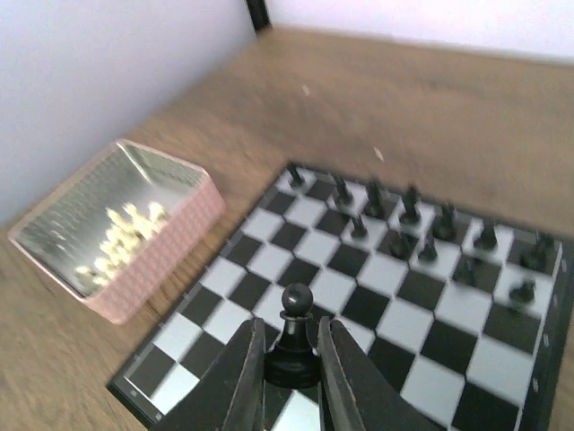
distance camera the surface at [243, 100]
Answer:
21 inches
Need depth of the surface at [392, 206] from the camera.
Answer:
13 inches
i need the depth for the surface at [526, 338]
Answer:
9 inches
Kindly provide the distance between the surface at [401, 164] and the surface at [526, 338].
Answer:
8 inches
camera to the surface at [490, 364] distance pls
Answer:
9 inches
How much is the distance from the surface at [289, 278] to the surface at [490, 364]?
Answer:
6 inches
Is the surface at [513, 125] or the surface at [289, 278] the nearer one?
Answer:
the surface at [289, 278]
